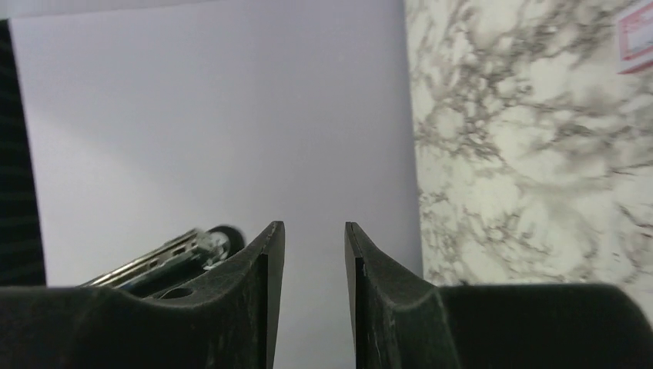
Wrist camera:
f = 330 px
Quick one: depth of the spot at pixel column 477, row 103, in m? 0.444 m
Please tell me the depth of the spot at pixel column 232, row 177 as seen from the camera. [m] 0.792 m
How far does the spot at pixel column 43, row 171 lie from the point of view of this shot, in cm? 78.5 cm
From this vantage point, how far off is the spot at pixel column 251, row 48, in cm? 78.4 cm
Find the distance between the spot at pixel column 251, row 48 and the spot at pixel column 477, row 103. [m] 0.553 m
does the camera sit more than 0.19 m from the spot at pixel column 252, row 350 no
